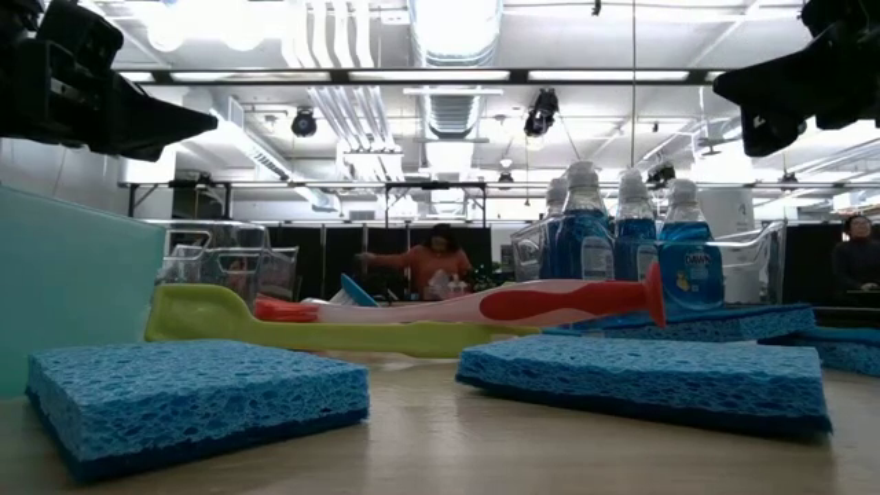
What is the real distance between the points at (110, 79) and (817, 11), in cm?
56.7
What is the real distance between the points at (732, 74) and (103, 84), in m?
0.49
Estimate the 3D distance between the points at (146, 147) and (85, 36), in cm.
9.4
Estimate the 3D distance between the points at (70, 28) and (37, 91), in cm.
9.7
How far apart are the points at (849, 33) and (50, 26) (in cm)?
62.0
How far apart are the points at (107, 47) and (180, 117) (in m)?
0.09
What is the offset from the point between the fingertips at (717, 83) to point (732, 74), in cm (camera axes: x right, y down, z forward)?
0.7, -0.4, -0.7
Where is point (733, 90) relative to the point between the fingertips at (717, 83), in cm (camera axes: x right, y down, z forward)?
0.7, 0.8, -0.8
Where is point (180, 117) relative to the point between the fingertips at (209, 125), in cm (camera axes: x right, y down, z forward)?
-1.8, -0.4, -1.3
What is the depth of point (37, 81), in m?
0.30
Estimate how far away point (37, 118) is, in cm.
29.8
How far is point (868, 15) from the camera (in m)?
0.32
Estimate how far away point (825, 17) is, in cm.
35.5
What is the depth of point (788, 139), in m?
0.39
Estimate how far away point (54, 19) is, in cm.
35.4
